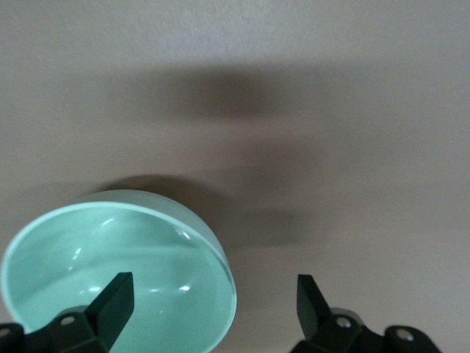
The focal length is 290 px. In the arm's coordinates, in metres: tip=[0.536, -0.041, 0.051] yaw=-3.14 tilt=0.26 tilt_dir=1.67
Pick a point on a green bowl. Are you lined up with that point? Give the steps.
Green bowl: pixel (67, 254)
Where the gripper would land: (219, 232)
Gap right in the image ≈ -0.102 m
Gap up in the image ≈ -0.001 m
Image right, in the arm's axes = (cos(yaw), sin(yaw)) = (cos(-3.14), sin(-3.14)) = (-1.000, -0.002)
Image up, in the arm's axes = (-sin(yaw), cos(yaw)) = (0.002, -1.000)
Move = gap right × image right + gap up × image up = -0.102 × (-1.000, -0.002) + (-0.001) × (0.002, -1.000) = (0.102, 0.001) m
Target = tip + move = (0.536, -0.041) + (0.102, 0.001) = (0.638, -0.040) m
Distance to move = √(0.102² + 0.001²) = 0.102 m
Lined up (within 0.02 m)? 0.102 ≥ 0.02, so no
